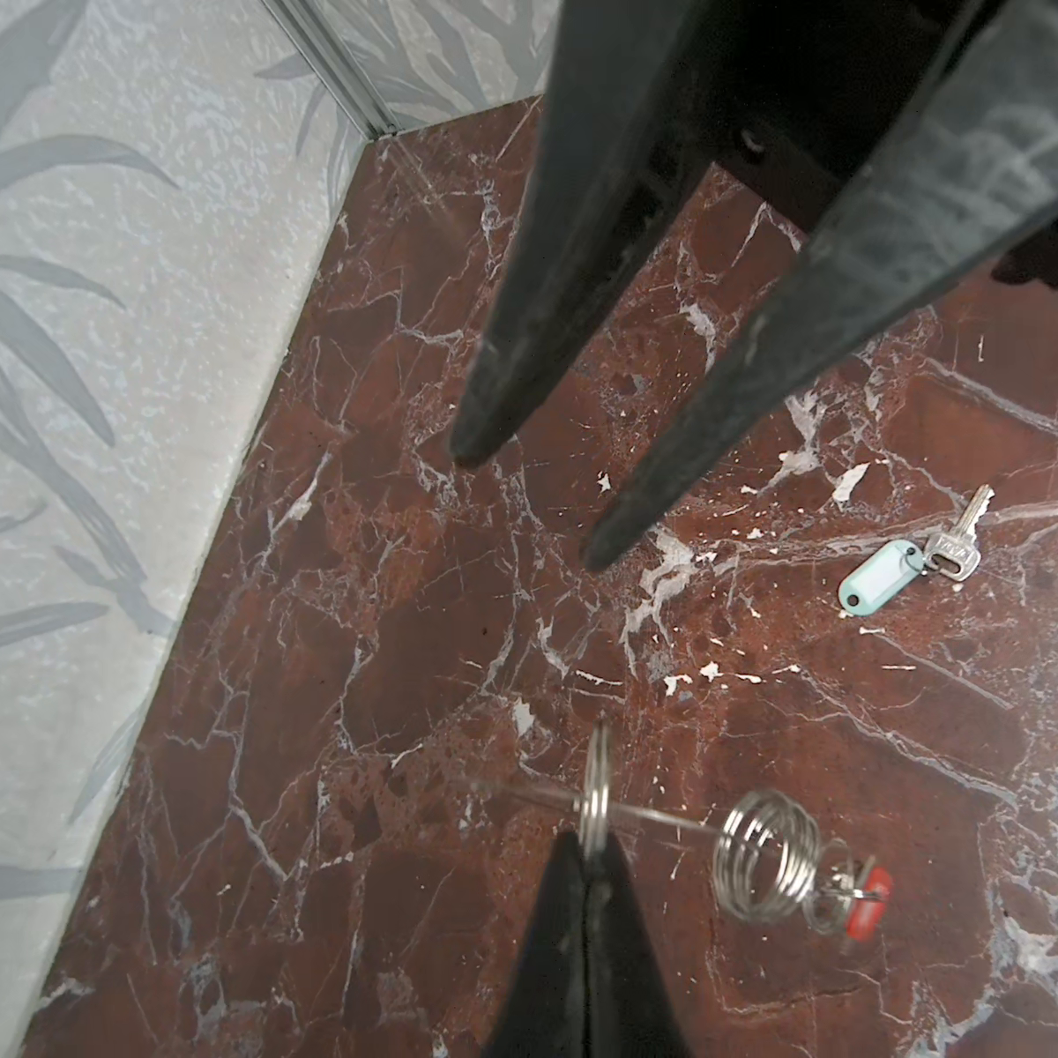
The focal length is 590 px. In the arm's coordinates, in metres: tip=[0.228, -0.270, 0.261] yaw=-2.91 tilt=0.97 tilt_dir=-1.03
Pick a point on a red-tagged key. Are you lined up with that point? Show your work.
Red-tagged key: at (868, 912)
Spot straight below the gripper: (780, 837)
Offset right in the image ≈ 0.034 m
Offset up in the image ≈ -0.029 m
Image right, in the arm's axes = (cos(yaw), sin(yaw)) = (cos(-2.91), sin(-2.91)) = (-0.973, -0.230)
Image up, in the arm's axes = (-sin(yaw), cos(yaw)) = (0.230, -0.973)
Move = offset right × image right + offset up × image up = 0.034 × (-0.973, -0.230) + (-0.029) × (0.230, -0.973) = (-0.040, 0.020) m
Target = tip + move = (0.228, -0.270) + (-0.040, 0.020) = (0.188, -0.250) m
Distance to move = √((-0.040)² + 0.020²) = 0.045 m
Lined up (within 0.02 m)? 0.045 ≥ 0.02, so no
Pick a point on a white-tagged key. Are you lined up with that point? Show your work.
White-tagged key: at (882, 571)
Spot straight below the gripper: (780, 837)
Offset right in the image ≈ 0.070 m
Offset up in the image ≈ 0.123 m
Image right, in the arm's axes = (cos(yaw), sin(yaw)) = (cos(-2.91), sin(-2.91)) = (-0.973, -0.230)
Image up, in the arm's axes = (-sin(yaw), cos(yaw)) = (0.230, -0.973)
Move = offset right × image right + offset up × image up = 0.070 × (-0.973, -0.230) + 0.123 × (0.230, -0.973) = (-0.040, -0.136) m
Target = tip + move = (0.228, -0.270) + (-0.040, -0.136) = (0.188, -0.406) m
Distance to move = √((-0.040)² + (-0.136)²) = 0.142 m
Lined up (within 0.02 m)? 0.142 ≥ 0.02, so no
